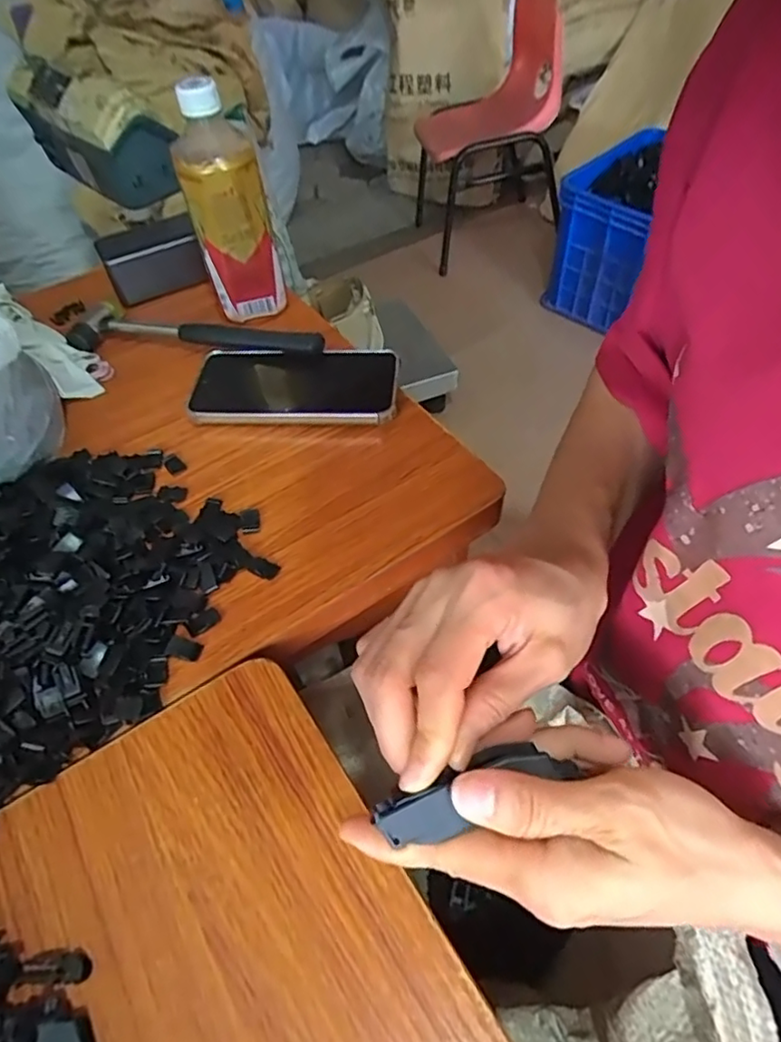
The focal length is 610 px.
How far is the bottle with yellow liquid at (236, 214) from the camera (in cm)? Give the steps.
Edge pixels: (193, 76), (255, 320)
Physical span ≈ 22.1 cm
Apparent span = √((255 − 193)² + (320 − 76)²) = 252 px
Distance from the camera = focal length × physical span / apparent span = 610 × 22.1 / 252 = 53.5 cm
